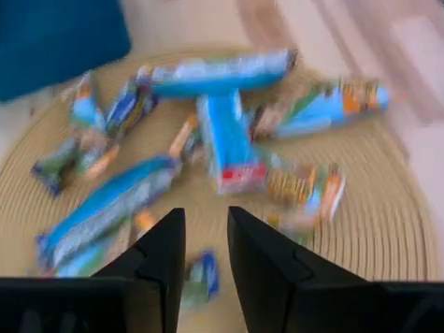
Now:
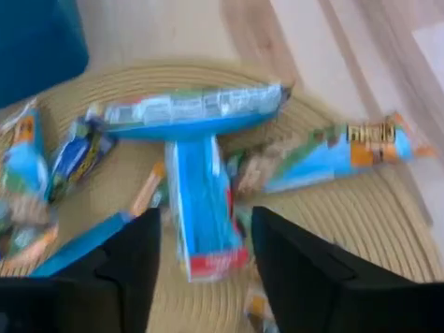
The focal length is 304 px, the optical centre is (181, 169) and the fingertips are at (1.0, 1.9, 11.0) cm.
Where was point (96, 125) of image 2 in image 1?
[144, 85]
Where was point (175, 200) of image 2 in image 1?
[207, 136]
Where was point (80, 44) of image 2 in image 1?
[126, 32]
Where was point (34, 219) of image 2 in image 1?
[99, 143]
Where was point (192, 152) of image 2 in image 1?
[219, 102]
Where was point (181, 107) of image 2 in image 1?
[212, 68]
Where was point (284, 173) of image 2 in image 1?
[292, 119]
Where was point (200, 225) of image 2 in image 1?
[229, 147]
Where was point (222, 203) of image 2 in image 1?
[244, 135]
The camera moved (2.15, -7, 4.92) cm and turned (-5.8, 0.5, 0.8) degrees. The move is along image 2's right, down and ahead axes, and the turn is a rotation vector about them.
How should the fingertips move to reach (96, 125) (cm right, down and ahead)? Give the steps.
In image 1: (144, 85)
Lens distortion: small
With the camera's turn undone = (144, 85) rotated by (5.8, -0.5, -0.8) degrees = (139, 51)
Shift in y = 51 - 125 = -74 px
Pixels from centre = 51 - 169 = -118 px
Depth = (focal length * move down - pixels from centre * move ahead) / shift = (304 * (-7) - (-118) * 4.92) / (-74) = (-2128 - (-580.56)) / (-74) = -1547.44 / (-74) = 20.9 cm
Right of the camera = (x - centre x) * depth / focal length = (96 - 181) * 20.9 / 304 = -5.8 cm
Down from the camera = (y - centre y) * depth / focal length = (125 - 169) * 20.9 / 304 = -3.0 cm
From the fingertips = (right, down, depth) - fingertips = (-5.8, -3.0, 20.9) - (1.0, 1.9, 11.0) = (-6.8, -4.9, 9.9) cm
Between the fingers? no
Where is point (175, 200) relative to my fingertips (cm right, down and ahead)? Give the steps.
In image 1: (207, 136)
Lens distortion: small
With the camera's turn undone = (207, 136) rotated by (5.8, -0.5, -0.8) degrees = (204, 104)
Shift in y = 104 - 200 = -96 px
Pixels from centre = 104 - 169 = -65 px
Depth = (focal length * move down - pixels from centre * move ahead) / shift = (304 * (-7) - (-65) * 4.92) / (-96) = (-2128 - (-319.8)) / (-96) = -1808.2 / (-96) = 18.8 cm
Right of the camera = (x - centre x) * depth / focal length = (175 - 181) * 18.8 / 304 = -0.4 cm
Down from the camera = (y - centre y) * depth / focal length = (200 - 169) * 18.8 / 304 = 1.9 cm
From the fingertips = (right, down, depth) - fingertips = (-0.4, 1.9, 18.8) - (1.0, 1.9, 11.0) = (-1.4, 0.0, 7.8) cm
Between the fingers? no
